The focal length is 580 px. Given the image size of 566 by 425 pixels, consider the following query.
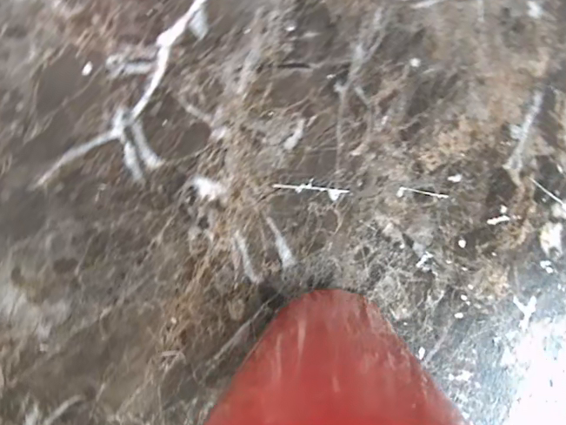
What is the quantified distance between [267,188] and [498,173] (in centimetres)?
11.2

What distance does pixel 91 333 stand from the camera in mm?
265

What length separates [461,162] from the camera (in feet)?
0.905

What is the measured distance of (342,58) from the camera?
0.284 metres

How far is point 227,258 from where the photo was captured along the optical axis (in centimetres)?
26.9

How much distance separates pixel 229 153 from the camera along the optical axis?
0.910 feet

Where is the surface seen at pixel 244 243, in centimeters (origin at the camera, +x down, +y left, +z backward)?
(1.3, 1.6, -27.1)

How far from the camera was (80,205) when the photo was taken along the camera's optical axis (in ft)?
0.898

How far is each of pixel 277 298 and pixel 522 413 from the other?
0.122 metres

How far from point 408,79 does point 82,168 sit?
158 mm

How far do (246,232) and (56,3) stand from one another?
13.7cm

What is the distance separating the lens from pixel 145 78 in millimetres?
283

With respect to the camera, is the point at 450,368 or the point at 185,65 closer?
the point at 450,368

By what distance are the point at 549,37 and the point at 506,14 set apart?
2.4 centimetres

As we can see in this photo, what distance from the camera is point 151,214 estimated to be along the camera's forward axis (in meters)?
0.273

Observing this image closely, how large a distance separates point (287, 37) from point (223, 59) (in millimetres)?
32

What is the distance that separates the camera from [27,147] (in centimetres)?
27.8

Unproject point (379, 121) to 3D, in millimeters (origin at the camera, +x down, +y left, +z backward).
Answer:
(-41, -48, -279)

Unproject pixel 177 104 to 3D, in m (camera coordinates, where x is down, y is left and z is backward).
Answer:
(-0.048, 0.048, -0.281)
